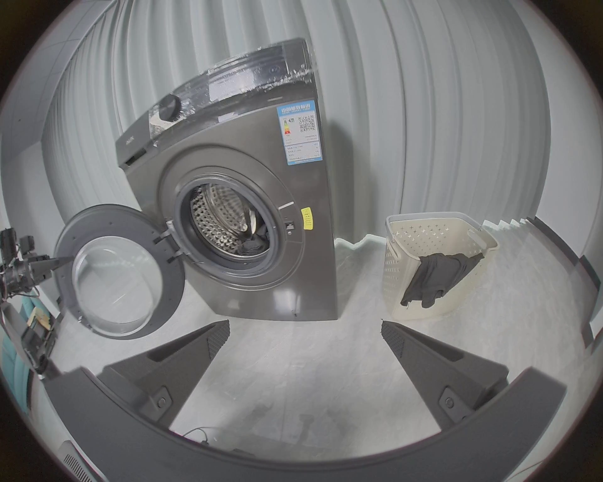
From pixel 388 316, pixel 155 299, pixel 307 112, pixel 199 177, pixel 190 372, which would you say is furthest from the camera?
pixel 388 316

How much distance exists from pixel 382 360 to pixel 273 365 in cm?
39.3

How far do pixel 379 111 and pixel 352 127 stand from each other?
0.168 m

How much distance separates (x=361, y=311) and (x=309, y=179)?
58.3cm

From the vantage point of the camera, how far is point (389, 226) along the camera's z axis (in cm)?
50.6

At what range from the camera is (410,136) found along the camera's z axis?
2.147 feet

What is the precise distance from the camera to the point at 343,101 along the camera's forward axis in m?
0.626

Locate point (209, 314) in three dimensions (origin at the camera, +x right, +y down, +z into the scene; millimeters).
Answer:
(-472, 374, 726)

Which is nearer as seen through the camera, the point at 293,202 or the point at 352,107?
the point at 293,202

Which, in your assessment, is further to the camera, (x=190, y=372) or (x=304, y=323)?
(x=304, y=323)

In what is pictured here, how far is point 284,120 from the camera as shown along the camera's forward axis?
0.247 metres

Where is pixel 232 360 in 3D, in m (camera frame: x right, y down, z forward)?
(-0.279, 0.479, 0.533)

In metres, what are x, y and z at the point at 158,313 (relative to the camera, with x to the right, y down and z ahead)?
(-0.491, 0.249, 0.415)

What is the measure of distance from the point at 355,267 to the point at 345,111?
806mm

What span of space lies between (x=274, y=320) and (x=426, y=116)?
1.251m

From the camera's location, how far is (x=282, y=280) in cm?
49.7

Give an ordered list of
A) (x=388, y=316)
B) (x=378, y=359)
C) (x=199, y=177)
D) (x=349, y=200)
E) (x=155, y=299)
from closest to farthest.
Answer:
1. (x=199, y=177)
2. (x=155, y=299)
3. (x=378, y=359)
4. (x=388, y=316)
5. (x=349, y=200)

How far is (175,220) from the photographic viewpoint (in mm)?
405

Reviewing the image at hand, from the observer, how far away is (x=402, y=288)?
18.09 inches

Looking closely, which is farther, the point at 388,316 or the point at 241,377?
the point at 388,316

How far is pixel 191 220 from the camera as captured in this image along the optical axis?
0.468 meters

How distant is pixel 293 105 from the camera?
231 millimetres

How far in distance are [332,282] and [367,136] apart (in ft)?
2.459
